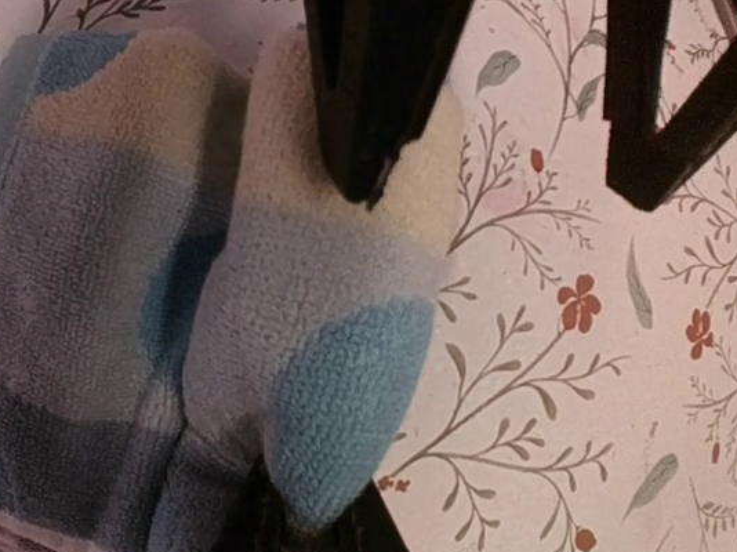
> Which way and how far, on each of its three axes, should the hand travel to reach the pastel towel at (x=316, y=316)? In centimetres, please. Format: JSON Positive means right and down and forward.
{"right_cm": 0.1, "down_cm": -4.4, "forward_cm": -0.1}
